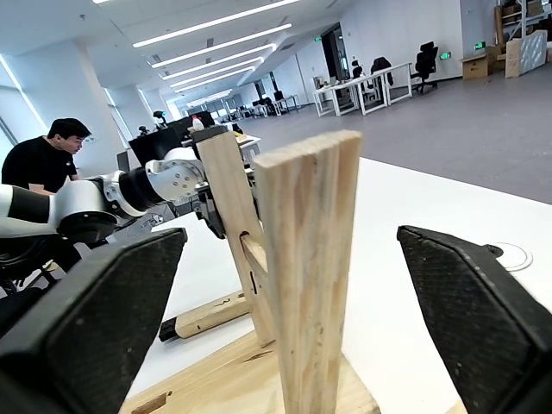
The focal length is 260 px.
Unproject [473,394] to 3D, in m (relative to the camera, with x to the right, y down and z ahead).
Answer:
(0.045, 0.042, 0.062)

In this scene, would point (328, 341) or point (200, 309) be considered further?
point (200, 309)

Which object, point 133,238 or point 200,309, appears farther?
point 200,309

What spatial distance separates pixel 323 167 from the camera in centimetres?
7.4

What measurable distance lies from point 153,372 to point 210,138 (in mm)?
307

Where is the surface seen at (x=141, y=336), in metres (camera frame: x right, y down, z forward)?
(-0.039, 0.032, 0.072)

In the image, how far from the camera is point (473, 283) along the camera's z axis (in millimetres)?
61

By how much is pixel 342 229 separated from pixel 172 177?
324 mm

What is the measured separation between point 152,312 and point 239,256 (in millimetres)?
199

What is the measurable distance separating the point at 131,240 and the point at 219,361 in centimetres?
27.2

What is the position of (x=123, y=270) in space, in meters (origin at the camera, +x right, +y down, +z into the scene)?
(-0.040, 0.013, 0.065)

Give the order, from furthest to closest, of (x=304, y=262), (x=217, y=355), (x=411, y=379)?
1. (x=217, y=355)
2. (x=411, y=379)
3. (x=304, y=262)

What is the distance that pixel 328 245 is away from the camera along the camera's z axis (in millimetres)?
87

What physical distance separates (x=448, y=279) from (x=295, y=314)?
0.164 ft

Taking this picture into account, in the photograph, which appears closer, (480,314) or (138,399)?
(480,314)

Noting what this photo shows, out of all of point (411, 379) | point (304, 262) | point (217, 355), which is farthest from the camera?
point (217, 355)

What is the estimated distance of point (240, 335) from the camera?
343 mm

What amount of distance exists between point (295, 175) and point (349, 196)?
22mm

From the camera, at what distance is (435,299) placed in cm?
7.5

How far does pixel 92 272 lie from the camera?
60 mm

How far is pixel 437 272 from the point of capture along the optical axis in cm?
7.4

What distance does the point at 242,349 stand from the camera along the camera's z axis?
0.30 metres

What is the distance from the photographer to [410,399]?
0.21m
